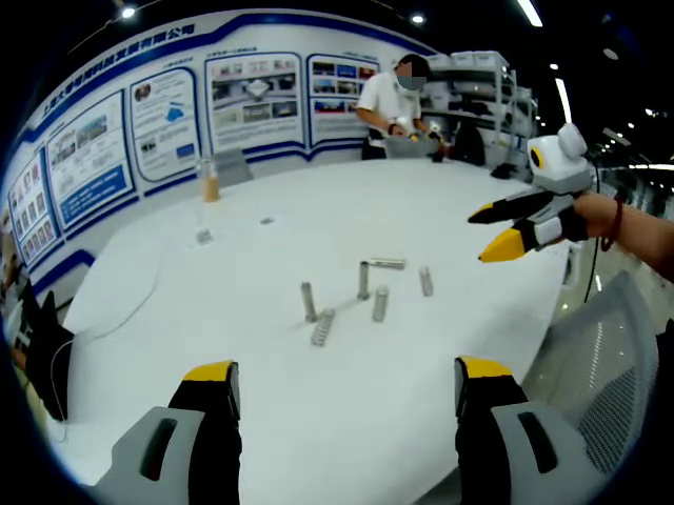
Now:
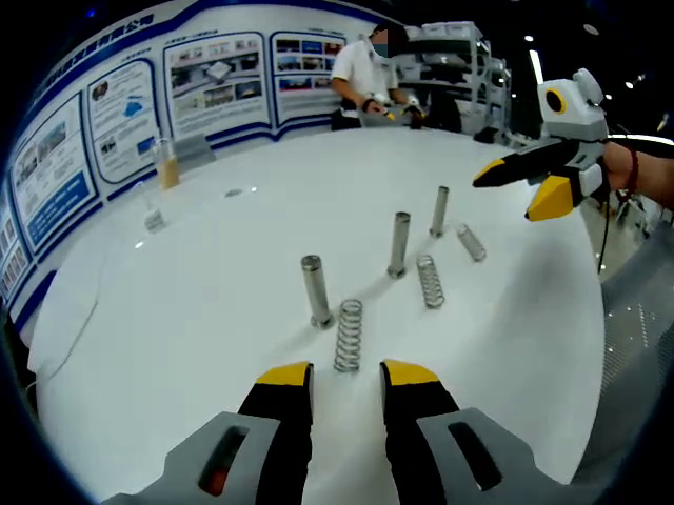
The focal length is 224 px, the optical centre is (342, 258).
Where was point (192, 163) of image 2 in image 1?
[229, 177]
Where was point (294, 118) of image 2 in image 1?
[327, 140]
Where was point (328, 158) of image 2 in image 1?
[346, 195]
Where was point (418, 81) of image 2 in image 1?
[445, 111]
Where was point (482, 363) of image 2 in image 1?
[398, 358]
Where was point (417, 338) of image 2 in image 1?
[362, 335]
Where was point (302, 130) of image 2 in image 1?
[334, 153]
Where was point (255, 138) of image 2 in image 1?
[289, 155]
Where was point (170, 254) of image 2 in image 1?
[217, 264]
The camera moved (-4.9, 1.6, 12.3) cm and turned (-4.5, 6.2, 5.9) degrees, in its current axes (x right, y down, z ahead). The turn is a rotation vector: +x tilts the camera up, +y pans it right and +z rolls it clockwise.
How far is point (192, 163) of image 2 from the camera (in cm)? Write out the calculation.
Match in image 1: (229, 177)
Lens distortion: too large to triangulate
Estimated depth: about 125.4 cm
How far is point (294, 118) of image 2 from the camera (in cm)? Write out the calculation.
Match in image 1: (327, 140)
Lens distortion: too large to triangulate
Estimated depth: about 196.3 cm
